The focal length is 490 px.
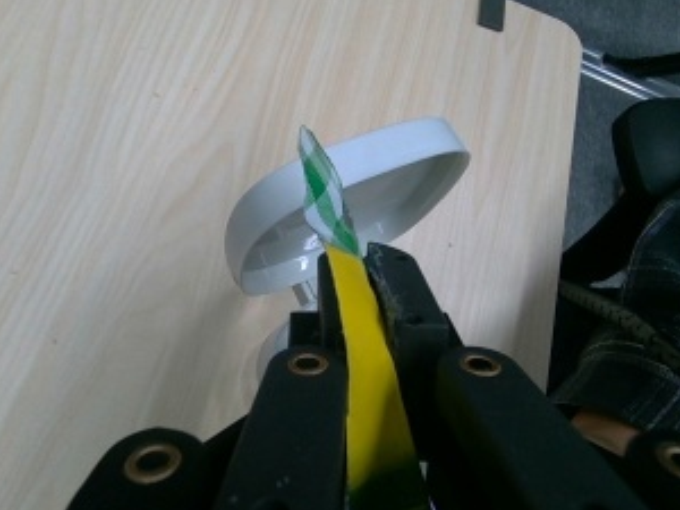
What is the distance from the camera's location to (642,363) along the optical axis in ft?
0.860

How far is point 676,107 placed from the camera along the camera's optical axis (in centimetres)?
39.0

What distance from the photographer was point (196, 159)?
0.996 feet

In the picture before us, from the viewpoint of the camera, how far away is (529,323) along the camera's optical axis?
12.90 inches

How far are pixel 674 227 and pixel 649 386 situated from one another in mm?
117

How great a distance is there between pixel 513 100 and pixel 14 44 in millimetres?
347

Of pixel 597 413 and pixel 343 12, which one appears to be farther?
pixel 343 12

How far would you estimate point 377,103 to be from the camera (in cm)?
35.0

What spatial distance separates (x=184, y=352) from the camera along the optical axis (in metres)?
0.269

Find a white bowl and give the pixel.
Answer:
(384, 175)

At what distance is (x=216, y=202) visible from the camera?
299mm

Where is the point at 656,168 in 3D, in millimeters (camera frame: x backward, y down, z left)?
(-367, -63, -231)

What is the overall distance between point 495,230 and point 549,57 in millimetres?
169

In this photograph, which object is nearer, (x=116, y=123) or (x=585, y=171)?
(x=116, y=123)

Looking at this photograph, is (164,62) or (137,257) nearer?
(137,257)

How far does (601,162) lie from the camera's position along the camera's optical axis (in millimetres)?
1282

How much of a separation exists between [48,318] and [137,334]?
0.153 ft

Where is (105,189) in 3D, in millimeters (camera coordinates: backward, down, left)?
(-284, -39, 139)
